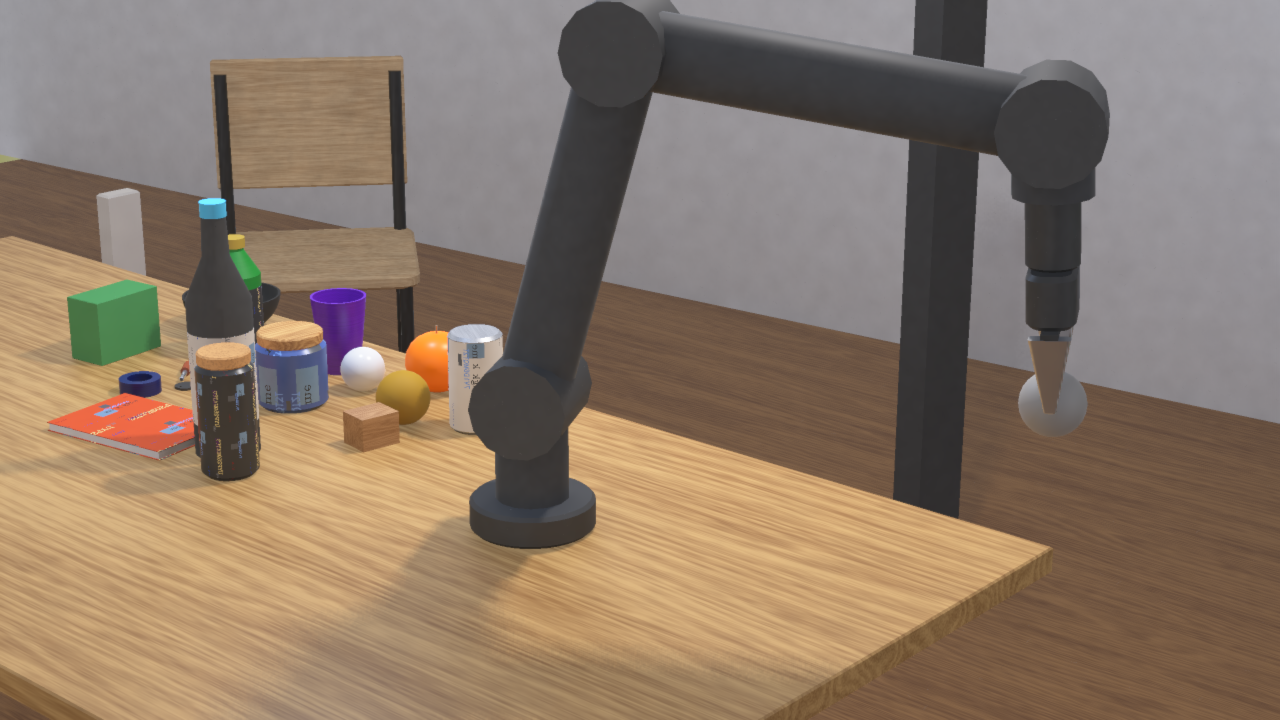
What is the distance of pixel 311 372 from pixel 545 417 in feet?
1.740

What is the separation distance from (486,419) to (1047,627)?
73.69 inches

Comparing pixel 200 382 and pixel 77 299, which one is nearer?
pixel 200 382

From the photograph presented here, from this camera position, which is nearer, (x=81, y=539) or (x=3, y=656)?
(x=3, y=656)

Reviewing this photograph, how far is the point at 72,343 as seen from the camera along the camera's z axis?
8.829 feet

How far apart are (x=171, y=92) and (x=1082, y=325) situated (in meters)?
3.331

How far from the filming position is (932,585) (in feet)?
6.608

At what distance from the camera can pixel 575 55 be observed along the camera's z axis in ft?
6.335

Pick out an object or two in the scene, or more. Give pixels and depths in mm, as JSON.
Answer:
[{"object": "jar", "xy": [226, 411], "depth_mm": 2245}, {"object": "cup", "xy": [339, 322], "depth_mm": 2604}]

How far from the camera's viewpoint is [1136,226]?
4.786m

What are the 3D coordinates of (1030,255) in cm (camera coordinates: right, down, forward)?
(37.4, -10.0, 192.6)

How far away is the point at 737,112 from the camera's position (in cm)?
539.6

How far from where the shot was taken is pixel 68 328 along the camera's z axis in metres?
2.829

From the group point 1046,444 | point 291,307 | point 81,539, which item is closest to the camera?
point 81,539

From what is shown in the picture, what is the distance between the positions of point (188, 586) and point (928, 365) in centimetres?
189.2

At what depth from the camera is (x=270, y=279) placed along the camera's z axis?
13.641 ft

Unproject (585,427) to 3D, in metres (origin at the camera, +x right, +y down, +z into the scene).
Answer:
(-0.066, 0.082, 2.449)

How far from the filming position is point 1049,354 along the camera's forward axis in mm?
1919
